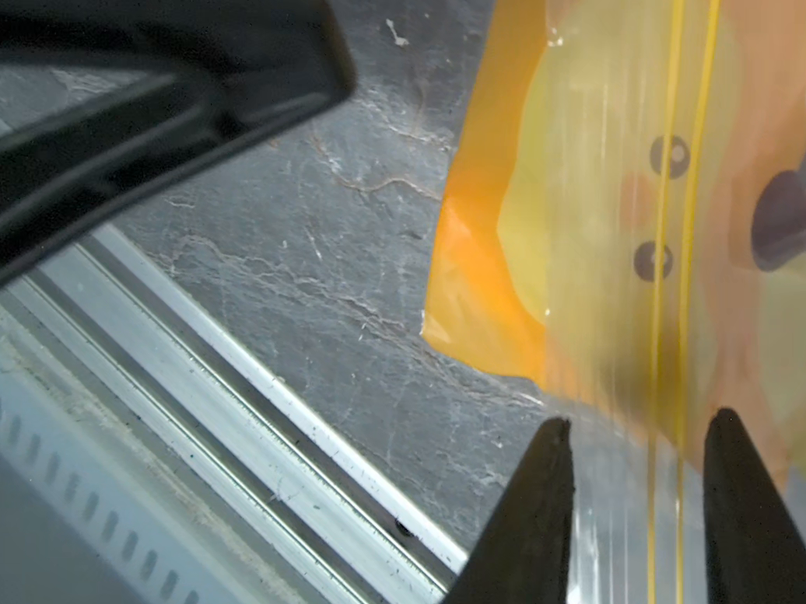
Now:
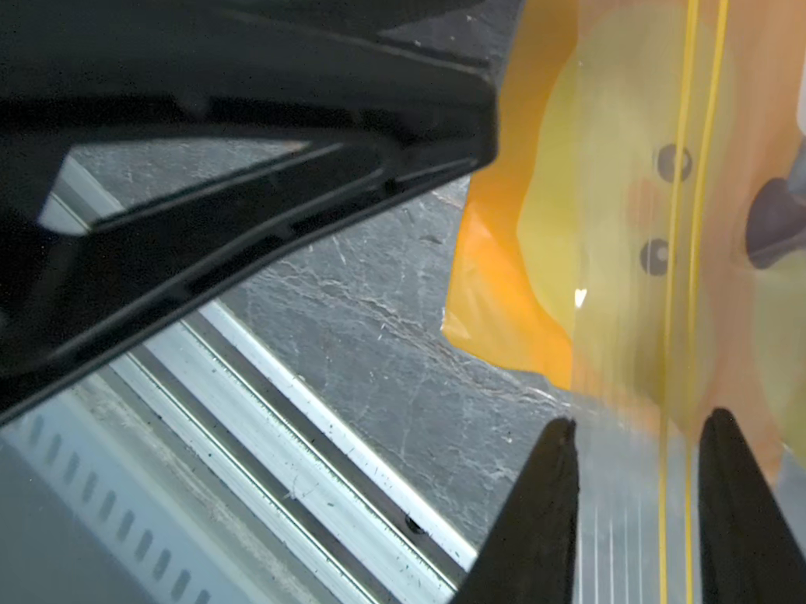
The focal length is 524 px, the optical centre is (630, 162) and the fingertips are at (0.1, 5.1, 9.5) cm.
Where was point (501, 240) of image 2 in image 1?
[481, 238]
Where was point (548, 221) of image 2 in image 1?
[531, 218]
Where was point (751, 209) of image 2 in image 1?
[757, 206]
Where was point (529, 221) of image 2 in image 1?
[510, 217]
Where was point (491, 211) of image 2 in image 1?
[469, 206]
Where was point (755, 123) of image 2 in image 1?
[759, 108]
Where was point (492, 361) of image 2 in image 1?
[477, 365]
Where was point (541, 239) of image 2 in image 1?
[524, 236]
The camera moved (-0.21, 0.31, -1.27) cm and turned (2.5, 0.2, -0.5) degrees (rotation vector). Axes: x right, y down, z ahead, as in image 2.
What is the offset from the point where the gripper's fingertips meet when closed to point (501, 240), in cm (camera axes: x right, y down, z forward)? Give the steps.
In image 1: (481, 238)
Lens distortion: small
Corrected for the turn = (481, 238) rotated by (-2.5, -0.2, 0.5) degrees = (477, 260)
Disparity in x = 477 - 501 = -24 px
Pixels from centre = 477 - 630 = -153 px
Depth = (focal length · move right - pixels from centre · move ahead) / disparity = (524 · (-0.21) - (-153) · (-1.27)) / (-24) = (-110.04 - 194.31) / (-24) = -304.35 / (-24) = 12.7 cm
Right of the camera = (x - centre x) · depth / focal length = (501 - 630) · 12.7 / 524 = -3.1 cm
Down from the camera = (y - centre y) · depth / focal length = (240 - 162) · 12.7 / 524 = 1.9 cm
Offset = (right, down, depth) - fingertips = (-3.1, 1.9, 12.7) - (0.1, 5.1, 9.5) = (-3.2, -3.2, 3.2) cm
Would the fingertips close on that exact spot? no
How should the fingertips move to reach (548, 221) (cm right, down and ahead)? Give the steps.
In image 1: (531, 218)
Lens distortion: small
Corrected for the turn = (531, 218) rotated by (-2.5, -0.2, 0.5) degrees = (528, 240)
Disparity in x = 528 - 548 = -20 px
Pixels from centre = 528 - 630 = -102 px
Depth = (focal length · move right - pixels from centre · move ahead) / disparity = (524 · (-0.21) - (-102) · (-1.27)) / (-20) = (-110.04 - 129.54) / (-20) = -239.58 / (-20) = 12.0 cm
Right of the camera = (x - centre x) · depth / focal length = (548 - 630) · 12.0 / 524 = -1.9 cm
Down from the camera = (y - centre y) · depth / focal length = (221 - 162) · 12.0 / 524 = 1.4 cm
Offset = (right, down, depth) - fingertips = (-1.9, 1.4, 12.0) - (0.1, 5.1, 9.5) = (-2.0, -3.7, 2.5) cm
Would the fingertips close on that exact spot? no
